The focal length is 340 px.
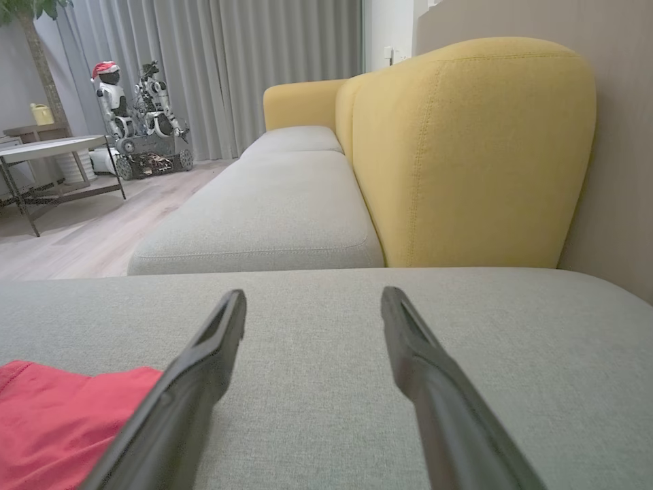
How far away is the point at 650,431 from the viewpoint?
9.73 inches

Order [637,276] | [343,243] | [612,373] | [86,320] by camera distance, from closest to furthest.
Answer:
[612,373] < [86,320] < [637,276] < [343,243]

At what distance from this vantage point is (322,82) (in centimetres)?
283.0

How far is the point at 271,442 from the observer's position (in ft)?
0.80

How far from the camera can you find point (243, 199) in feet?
2.96

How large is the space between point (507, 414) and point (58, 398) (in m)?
0.37

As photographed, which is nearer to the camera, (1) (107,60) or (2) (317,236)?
(2) (317,236)

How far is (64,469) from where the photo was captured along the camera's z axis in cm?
19.2

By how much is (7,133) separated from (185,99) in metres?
1.66

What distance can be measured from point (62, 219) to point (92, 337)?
2.29 m

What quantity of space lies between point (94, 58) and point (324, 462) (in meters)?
4.53

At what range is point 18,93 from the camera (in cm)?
275.6

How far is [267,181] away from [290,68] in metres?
2.93

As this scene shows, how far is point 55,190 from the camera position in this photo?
280.2 cm

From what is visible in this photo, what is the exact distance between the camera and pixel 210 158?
3.84 m

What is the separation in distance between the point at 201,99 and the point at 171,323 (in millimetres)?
3800

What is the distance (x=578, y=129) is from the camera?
543 mm

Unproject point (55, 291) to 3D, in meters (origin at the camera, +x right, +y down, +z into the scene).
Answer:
(-0.429, 0.073, 0.497)

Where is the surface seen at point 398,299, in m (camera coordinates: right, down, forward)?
(0.022, 0.016, 0.101)

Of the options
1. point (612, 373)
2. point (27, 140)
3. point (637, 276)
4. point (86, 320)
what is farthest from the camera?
point (27, 140)

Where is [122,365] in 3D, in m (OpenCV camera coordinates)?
(-0.208, 0.123, 0.320)

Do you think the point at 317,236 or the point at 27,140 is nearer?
the point at 317,236

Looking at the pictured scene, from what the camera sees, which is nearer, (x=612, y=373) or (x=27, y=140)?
(x=612, y=373)
